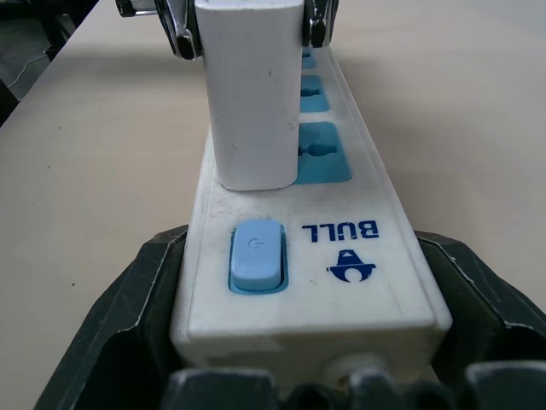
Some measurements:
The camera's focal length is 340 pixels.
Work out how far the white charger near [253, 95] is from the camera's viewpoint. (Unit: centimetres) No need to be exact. 7 cm.
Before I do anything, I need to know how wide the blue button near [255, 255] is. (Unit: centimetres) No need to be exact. Maybe 1 cm.
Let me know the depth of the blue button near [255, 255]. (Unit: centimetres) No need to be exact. About 7 cm.
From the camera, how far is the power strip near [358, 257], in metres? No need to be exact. Maybe 0.07 m.
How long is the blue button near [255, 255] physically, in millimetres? close to 16 mm
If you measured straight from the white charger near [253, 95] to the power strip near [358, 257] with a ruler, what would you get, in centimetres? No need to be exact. Roughly 4 cm.
